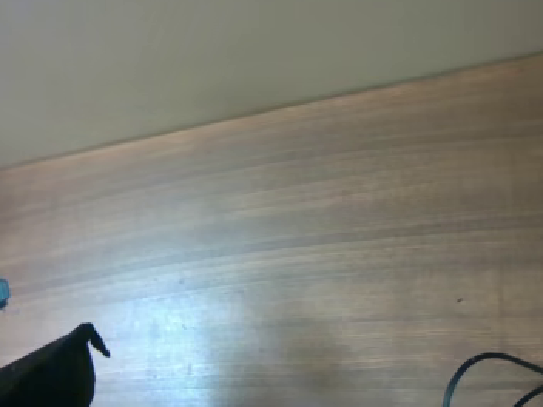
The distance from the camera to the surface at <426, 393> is 20 inches.
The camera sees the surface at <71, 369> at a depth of 4 inches.
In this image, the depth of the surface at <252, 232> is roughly 27 inches.
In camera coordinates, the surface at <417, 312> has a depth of 22 inches.
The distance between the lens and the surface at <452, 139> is 24 inches.
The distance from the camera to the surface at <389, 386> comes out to 21 inches.
